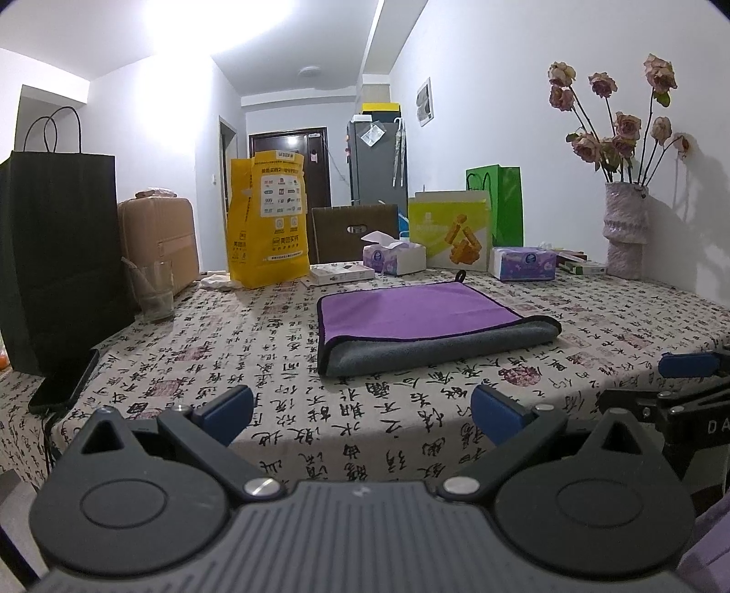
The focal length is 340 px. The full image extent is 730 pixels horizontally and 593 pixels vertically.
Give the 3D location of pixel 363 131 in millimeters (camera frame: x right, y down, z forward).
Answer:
(2, -1711, 3066)

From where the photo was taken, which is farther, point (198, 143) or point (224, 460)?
point (198, 143)

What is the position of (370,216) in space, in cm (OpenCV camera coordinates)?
(3.1, -39.1, 149.1)

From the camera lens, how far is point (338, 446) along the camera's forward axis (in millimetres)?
243

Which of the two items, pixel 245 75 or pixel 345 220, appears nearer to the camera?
pixel 345 220

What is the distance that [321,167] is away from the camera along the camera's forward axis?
469.4 cm

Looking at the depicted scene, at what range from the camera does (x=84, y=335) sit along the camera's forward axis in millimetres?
399

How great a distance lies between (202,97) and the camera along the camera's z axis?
259.5 cm

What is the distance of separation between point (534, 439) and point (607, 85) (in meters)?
0.754

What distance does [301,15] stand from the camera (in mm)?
2163

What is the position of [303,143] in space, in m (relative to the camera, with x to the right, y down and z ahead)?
(-0.873, -2.353, 4.565)

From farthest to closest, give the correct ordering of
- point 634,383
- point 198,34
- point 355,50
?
point 355,50 > point 198,34 > point 634,383

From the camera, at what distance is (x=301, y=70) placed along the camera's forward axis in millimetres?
3412

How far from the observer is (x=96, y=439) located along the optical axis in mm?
66

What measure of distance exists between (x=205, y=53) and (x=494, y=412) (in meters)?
3.805

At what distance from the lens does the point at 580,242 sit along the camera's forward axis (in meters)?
0.973

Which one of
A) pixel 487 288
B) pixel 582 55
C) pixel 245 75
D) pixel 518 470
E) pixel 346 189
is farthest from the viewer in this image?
pixel 346 189

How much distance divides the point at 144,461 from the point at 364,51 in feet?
13.373

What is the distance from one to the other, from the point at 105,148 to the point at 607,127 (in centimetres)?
367.0

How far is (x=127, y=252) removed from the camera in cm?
54.7

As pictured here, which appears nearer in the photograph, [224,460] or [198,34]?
[224,460]

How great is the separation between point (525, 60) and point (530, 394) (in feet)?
4.544

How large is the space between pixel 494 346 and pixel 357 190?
314.6cm
